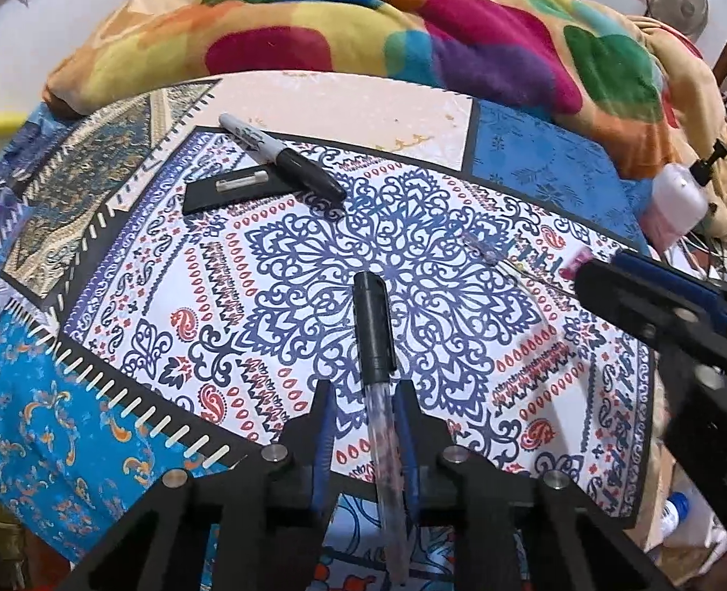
Q1. What depth would a depth sensor at the camera report for point [200, 435]?
Options: 57 mm | 118 mm
A1. 118 mm

Q2. Report the point-to-point distance between point [429, 147] and point [264, 141].
Options: 102 mm | 70 mm
A2. 102 mm

Q3. Estimate the camera's range to point [517, 428].
Options: 516 mm | 122 mm | 251 mm
A3. 122 mm

Q4. What's the spatial distance between point [305, 198] and point [432, 205]?
Options: 117 mm | 202 mm | 68 mm
A4. 68 mm

Q5. Which one is closer up, point [141, 435] or point [429, 147]?
Options: point [429, 147] | point [141, 435]
A5. point [141, 435]

Q6. How far off is point [141, 435] from point [517, 428]?
Options: 167 mm | 274 mm
A6. 167 mm

Q7. From this vantage point, how far off is point [264, 141]?
Options: 36 mm | 174 mm | 103 mm | 61 mm
A7. 174 mm

